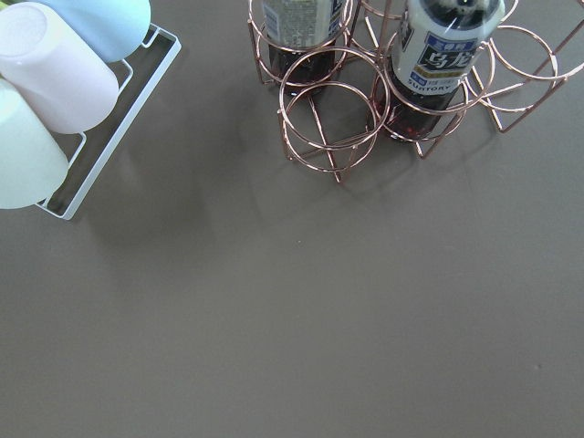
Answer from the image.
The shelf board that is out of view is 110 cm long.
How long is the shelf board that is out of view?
110 cm
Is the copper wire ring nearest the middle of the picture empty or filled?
empty
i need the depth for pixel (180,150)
45.3 cm
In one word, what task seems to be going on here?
organizing
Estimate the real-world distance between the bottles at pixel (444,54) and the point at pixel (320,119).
18.4 cm
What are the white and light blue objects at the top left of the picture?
cups on a rack
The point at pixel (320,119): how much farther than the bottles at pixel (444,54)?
16.9 cm
